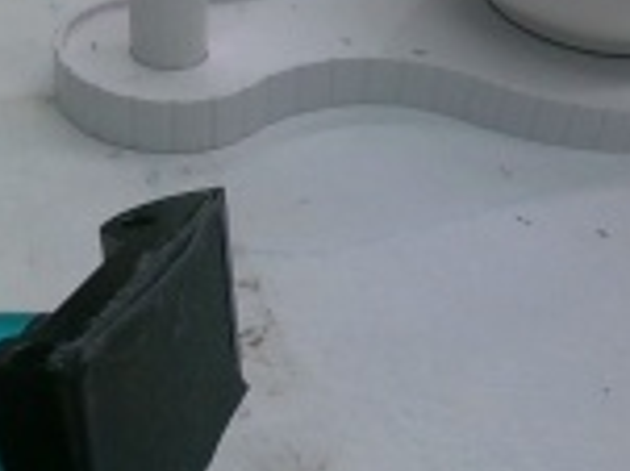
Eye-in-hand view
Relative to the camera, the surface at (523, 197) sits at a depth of 24.6 cm.
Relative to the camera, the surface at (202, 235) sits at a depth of 9.9 cm.
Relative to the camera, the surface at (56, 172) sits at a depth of 23.8 cm.
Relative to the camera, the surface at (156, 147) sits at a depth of 24.6 cm.
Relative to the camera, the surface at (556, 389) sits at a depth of 19.6 cm.
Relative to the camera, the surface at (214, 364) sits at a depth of 10.2 cm.
